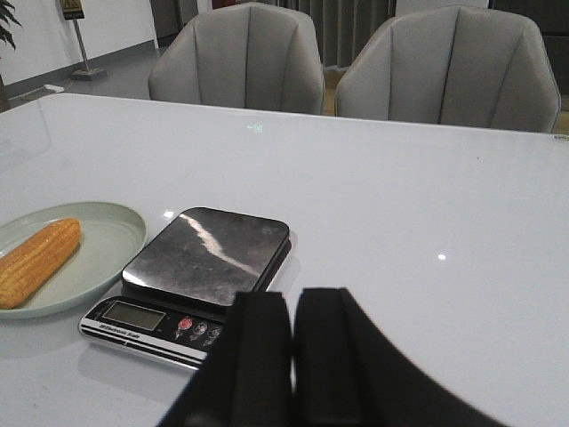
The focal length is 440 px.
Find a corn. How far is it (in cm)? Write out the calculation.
Location: (30, 264)
Endpoints: (21, 245), (49, 276)
Size in pixels = √((49 − 21)² + (276 − 245)²) = 42 px
True size ≈ 4.2 cm
Distance = focal length × true size / size in pixels = 440 × 4.2 / 42 = 44.0 cm
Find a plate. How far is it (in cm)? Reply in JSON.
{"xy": [113, 230], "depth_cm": 54.2}
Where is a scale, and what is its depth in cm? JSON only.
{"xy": [212, 253], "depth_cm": 44.7}
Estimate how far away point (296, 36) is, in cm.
112.1
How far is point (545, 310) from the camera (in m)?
0.418
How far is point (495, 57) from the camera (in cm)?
98.7
